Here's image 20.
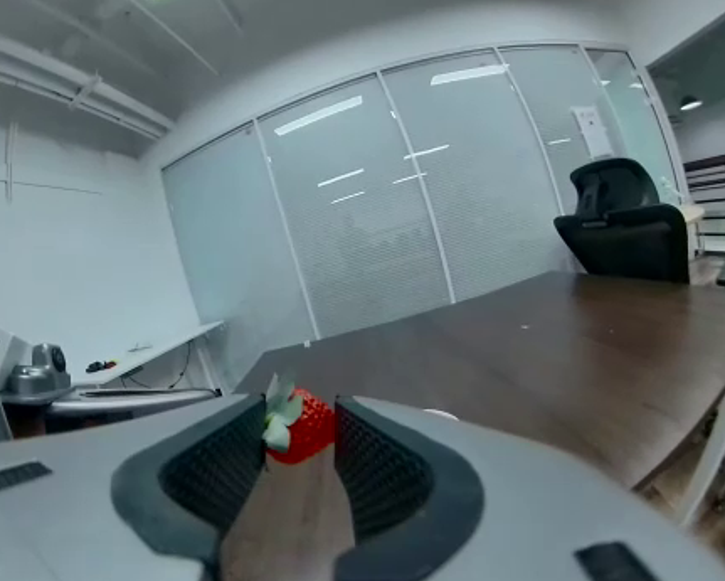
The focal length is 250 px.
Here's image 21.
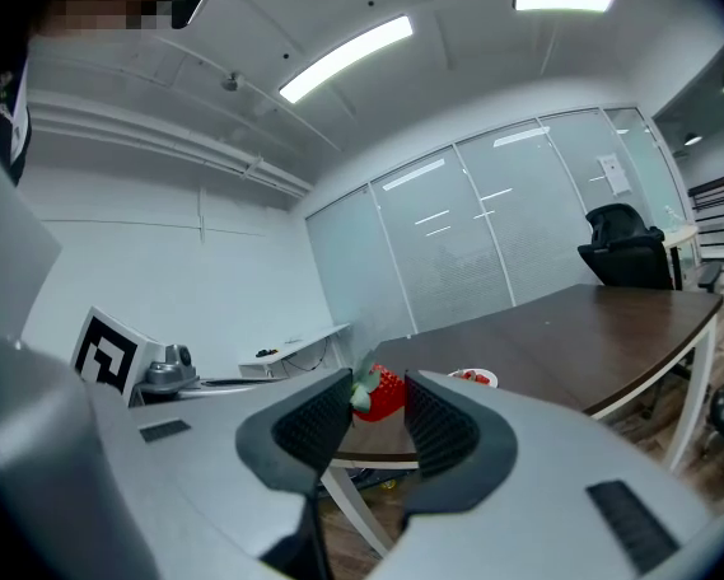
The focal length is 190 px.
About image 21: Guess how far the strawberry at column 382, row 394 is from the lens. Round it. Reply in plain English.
Its depth is about 0.1 m.
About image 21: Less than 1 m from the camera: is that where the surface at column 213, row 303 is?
no
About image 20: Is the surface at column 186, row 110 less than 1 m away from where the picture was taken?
no
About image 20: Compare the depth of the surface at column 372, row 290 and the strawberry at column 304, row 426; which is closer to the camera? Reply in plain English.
The strawberry at column 304, row 426 is nearer the lens.
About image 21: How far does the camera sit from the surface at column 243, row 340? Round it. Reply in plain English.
1.8 m from the camera.
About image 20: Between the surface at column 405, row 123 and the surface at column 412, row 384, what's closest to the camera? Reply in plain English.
The surface at column 412, row 384, I think.
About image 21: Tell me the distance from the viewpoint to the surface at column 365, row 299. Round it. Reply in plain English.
It's 2.4 m away.
